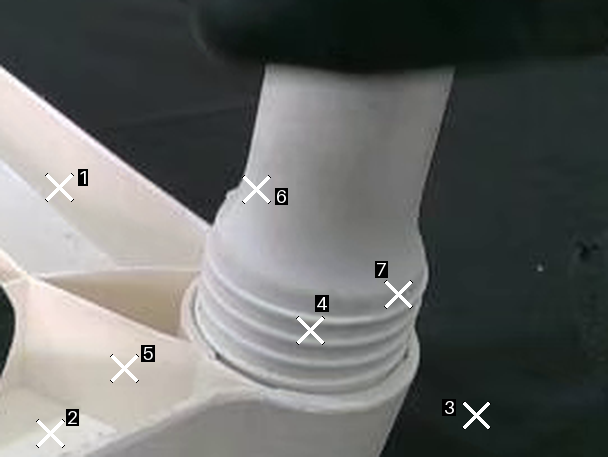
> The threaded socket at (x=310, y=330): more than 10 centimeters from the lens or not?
yes
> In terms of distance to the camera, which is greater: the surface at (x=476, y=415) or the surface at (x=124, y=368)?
surface at (x=476, y=415)
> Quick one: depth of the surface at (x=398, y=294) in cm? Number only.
19.5
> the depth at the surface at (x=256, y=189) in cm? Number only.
19.0
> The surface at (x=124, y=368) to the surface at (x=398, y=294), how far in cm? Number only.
6.3
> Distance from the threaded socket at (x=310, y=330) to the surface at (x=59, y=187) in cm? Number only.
13.2
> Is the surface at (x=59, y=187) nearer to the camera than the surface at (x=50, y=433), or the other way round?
surface at (x=50, y=433)
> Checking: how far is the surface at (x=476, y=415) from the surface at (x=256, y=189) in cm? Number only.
10.7
